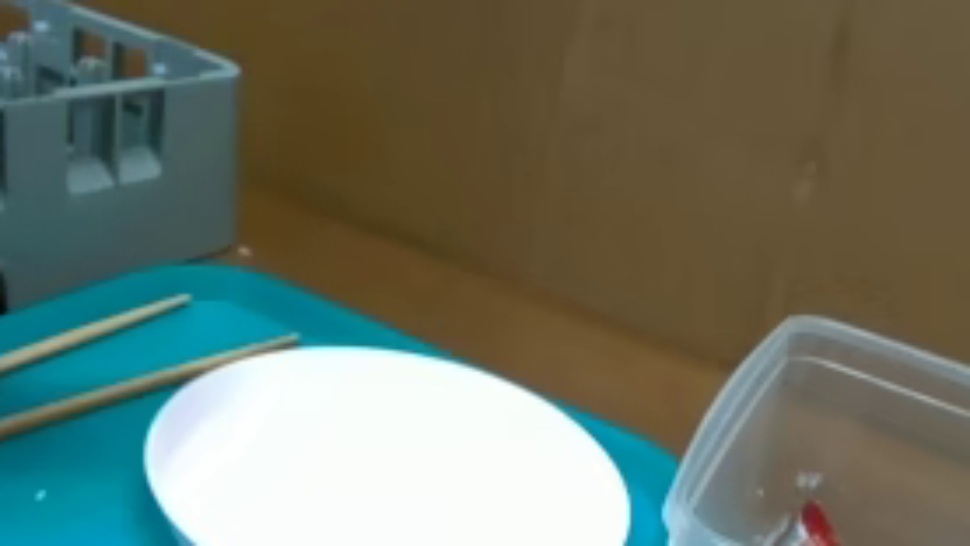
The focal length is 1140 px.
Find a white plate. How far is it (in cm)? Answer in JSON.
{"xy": [390, 495], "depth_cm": 45.0}
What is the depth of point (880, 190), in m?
0.588
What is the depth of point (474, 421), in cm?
50.2
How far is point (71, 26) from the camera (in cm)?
67.1
